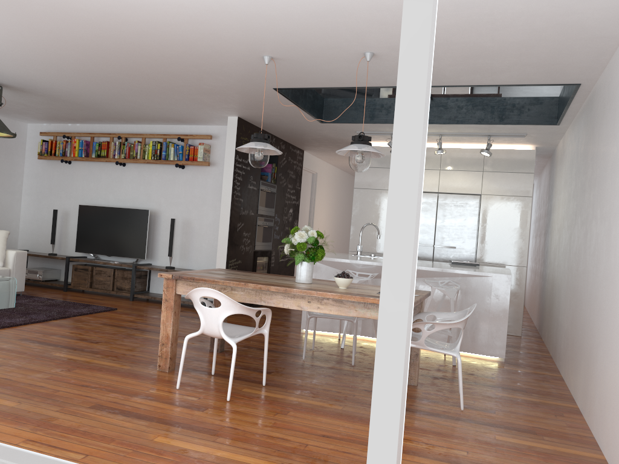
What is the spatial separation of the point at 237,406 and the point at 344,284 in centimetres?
114

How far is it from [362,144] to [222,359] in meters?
2.13

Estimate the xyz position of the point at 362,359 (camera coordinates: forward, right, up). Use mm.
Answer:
(4928, 492, -1175)

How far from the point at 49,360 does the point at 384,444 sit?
3.35 m

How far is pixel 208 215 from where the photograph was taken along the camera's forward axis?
7.42 m

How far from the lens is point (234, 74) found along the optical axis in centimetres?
486

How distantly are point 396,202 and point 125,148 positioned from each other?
6859 mm

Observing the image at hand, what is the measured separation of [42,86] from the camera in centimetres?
595

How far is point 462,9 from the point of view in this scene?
3.17 meters

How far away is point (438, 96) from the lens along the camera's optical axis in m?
6.18

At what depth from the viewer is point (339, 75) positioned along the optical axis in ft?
15.2

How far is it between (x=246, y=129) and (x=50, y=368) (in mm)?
4016

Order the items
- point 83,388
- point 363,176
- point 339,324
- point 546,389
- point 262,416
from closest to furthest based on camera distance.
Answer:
point 262,416 < point 83,388 < point 546,389 < point 339,324 < point 363,176

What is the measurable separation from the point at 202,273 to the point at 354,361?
5.30ft

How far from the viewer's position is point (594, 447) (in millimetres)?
3134

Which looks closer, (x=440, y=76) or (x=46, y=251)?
(x=440, y=76)

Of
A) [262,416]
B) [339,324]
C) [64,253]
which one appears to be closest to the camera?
[262,416]

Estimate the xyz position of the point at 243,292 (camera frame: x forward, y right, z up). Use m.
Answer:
(3.83, -0.47, -0.43)

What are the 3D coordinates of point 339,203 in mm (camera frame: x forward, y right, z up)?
(11302, 631, 605)

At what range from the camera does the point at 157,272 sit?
7661 mm

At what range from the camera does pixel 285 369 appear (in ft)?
14.3

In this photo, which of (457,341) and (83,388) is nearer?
(83,388)

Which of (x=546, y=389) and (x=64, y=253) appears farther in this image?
(x=64, y=253)
